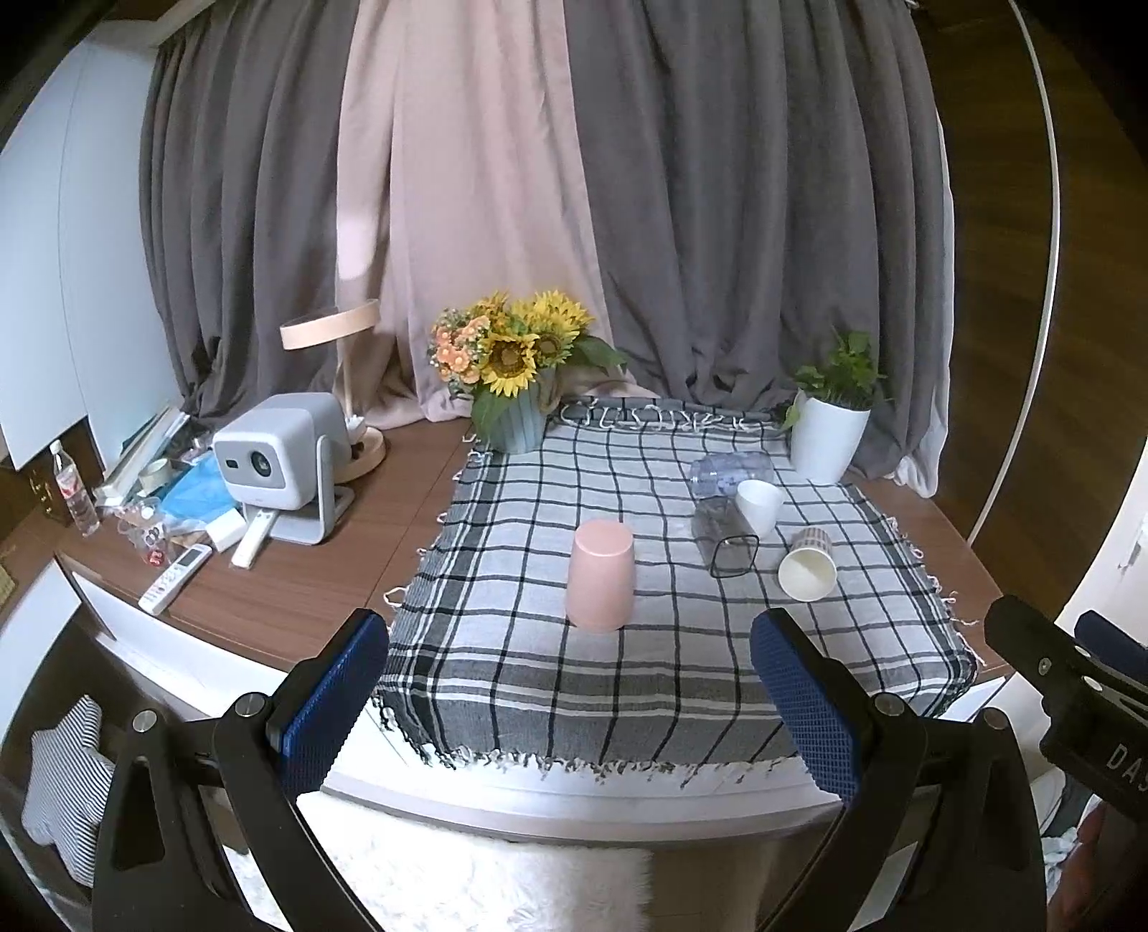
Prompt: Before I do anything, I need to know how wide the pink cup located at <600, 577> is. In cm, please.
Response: ~6 centimetres

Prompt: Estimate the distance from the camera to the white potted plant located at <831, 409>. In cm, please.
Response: ~62 centimetres

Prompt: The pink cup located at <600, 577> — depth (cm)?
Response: ~42 centimetres

